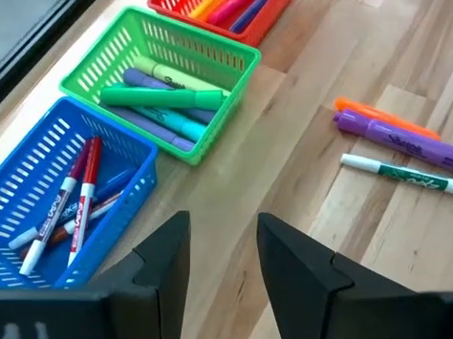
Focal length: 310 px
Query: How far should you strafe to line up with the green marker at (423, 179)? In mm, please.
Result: The TCP must translate sideways to align with the green marker at (423, 179), by 168 millimetres right.
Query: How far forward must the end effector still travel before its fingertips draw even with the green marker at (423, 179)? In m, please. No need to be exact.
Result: Counting only the direction the gripper points, the green marker at (423, 179) is ahead of the jaw tips by 0.13 metres.
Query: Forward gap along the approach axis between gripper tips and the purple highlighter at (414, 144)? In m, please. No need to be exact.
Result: The gripper's remaining advance to be level with the purple highlighter at (414, 144) is 0.15 metres.
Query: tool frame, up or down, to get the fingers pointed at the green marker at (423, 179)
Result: In the tool frame, the vertical direction toward the green marker at (423, 179) is down.
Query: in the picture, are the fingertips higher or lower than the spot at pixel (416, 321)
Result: In the picture, the fingertips appear higher than the spot at pixel (416, 321).
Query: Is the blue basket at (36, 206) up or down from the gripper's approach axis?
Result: In the tool frame, the vertical direction toward the blue basket at (36, 206) is down.
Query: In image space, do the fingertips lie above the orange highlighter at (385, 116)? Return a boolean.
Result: False.
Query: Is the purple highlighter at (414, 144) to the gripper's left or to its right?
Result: To center on the purple highlighter at (414, 144), the arm must translate right.
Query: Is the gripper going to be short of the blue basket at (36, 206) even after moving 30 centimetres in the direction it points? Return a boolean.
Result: False
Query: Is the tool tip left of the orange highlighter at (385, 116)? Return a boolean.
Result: True
